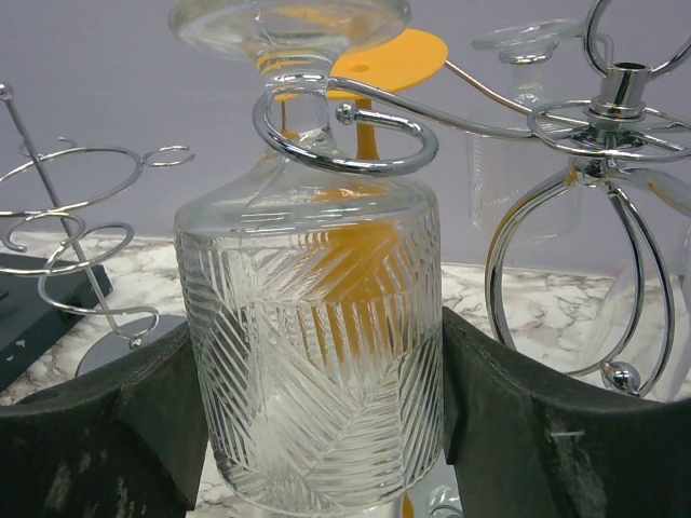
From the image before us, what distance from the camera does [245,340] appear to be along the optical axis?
0.091 meters

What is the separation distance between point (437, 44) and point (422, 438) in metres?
0.155

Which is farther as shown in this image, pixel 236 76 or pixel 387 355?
pixel 236 76

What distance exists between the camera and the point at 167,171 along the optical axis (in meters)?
0.660

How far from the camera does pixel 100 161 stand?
674mm

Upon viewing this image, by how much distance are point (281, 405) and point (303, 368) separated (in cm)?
1.0

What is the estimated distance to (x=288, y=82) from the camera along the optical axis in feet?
0.316

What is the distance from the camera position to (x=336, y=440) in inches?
3.74

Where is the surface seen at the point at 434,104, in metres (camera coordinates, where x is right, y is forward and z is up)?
(0.107, 0.525, 0.197)

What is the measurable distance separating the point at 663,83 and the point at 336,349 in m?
0.557

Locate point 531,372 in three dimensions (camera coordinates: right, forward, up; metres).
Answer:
(0.038, 0.086, -0.023)

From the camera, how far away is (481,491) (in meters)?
0.099

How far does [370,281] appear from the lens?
0.292 feet

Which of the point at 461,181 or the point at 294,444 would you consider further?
the point at 461,181

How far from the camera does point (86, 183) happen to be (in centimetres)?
70.5

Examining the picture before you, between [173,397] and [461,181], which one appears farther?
[461,181]

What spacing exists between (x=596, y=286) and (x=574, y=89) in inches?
10.52
